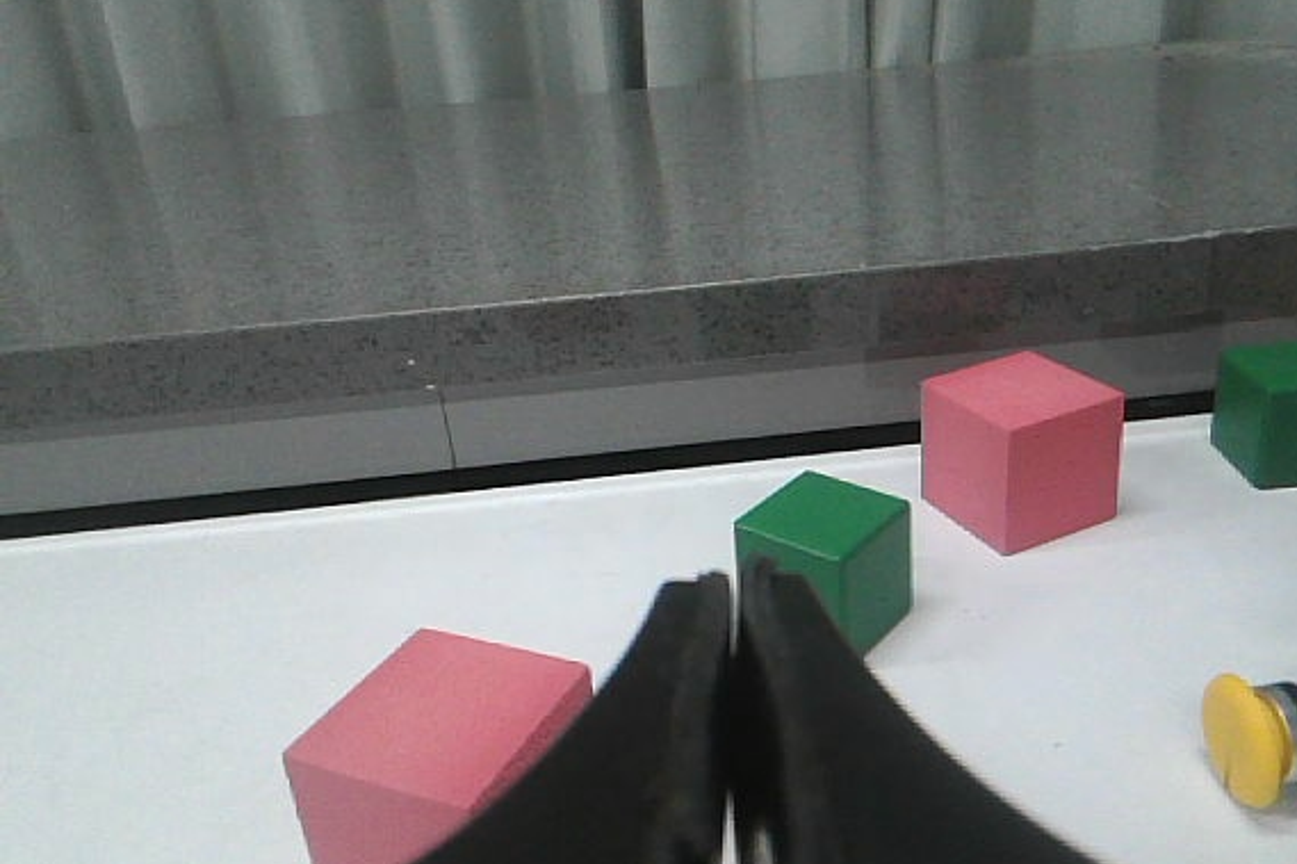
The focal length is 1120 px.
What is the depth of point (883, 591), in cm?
41.6
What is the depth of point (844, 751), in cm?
7.9
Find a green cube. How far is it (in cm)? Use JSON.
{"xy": [833, 532], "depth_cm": 40.4}
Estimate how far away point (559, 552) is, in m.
0.498
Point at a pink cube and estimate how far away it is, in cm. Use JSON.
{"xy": [1020, 429], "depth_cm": 44.7}
